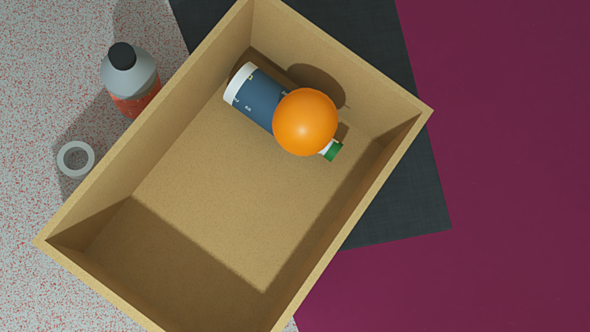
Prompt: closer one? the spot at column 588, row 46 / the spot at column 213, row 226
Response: the spot at column 213, row 226

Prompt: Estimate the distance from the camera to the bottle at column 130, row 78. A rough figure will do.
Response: approximately 679 millimetres

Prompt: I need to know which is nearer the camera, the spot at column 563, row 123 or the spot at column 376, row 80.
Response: the spot at column 376, row 80

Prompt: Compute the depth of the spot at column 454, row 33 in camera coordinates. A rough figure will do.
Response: approximately 1743 millimetres

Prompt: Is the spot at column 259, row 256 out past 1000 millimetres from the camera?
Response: no

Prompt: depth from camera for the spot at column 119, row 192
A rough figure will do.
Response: approximately 718 millimetres

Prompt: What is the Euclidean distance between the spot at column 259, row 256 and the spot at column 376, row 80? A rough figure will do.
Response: approximately 282 millimetres

